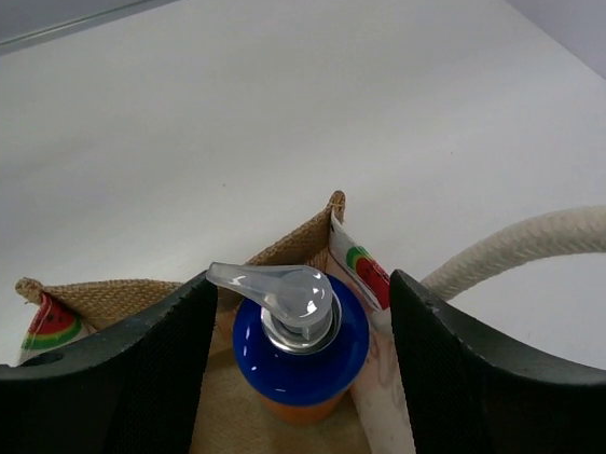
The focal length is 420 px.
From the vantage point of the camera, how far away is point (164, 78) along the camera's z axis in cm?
43.6

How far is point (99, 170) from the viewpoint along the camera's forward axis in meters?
0.38

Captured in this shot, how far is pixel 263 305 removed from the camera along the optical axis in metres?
0.14

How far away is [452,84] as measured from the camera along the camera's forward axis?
16.81 inches

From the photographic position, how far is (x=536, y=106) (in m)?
0.41

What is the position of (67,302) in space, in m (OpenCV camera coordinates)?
(-0.091, 0.029, 0.164)

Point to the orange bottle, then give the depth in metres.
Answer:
(301, 342), 0.152 metres

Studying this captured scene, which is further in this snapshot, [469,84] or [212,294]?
[469,84]

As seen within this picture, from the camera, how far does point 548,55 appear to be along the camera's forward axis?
1.465 ft

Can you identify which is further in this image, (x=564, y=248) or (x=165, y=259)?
(x=165, y=259)

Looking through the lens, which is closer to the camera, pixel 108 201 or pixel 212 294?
pixel 212 294

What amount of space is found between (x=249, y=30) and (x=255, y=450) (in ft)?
1.37

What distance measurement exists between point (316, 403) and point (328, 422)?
0.12m

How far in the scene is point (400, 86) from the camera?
0.43m

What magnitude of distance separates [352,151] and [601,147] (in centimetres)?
23.4

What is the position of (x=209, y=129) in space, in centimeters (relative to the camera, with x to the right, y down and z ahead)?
(-8.8, -9.2, 40.0)

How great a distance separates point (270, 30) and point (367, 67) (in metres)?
0.12

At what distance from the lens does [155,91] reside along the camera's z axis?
1.397ft
